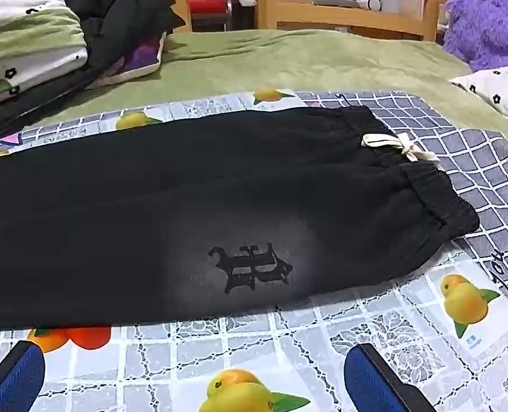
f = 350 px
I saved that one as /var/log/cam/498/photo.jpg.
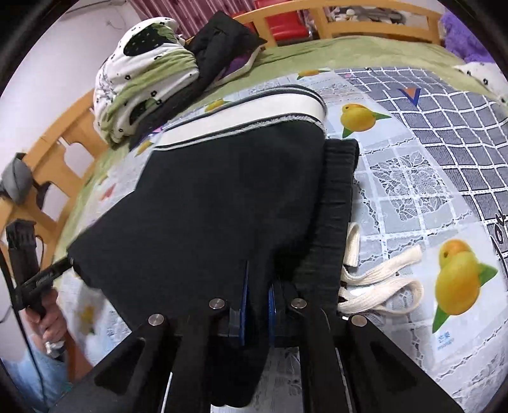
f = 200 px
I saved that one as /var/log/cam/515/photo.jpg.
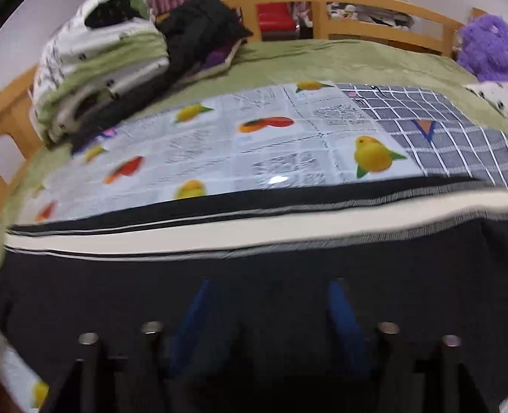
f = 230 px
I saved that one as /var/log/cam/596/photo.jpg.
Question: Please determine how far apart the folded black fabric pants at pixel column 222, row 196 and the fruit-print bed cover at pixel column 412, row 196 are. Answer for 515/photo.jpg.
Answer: roughly 6.9 inches

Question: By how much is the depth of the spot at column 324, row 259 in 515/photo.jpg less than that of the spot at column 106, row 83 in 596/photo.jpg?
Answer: 13.9 inches

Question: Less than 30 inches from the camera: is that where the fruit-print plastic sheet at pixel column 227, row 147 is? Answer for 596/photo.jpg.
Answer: yes

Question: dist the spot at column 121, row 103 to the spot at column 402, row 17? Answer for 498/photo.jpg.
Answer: roughly 42.1 inches

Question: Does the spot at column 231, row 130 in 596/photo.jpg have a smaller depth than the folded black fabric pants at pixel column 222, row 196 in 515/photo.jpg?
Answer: no

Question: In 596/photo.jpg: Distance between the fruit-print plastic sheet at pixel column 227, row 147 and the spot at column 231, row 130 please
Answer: roughly 1.7 inches

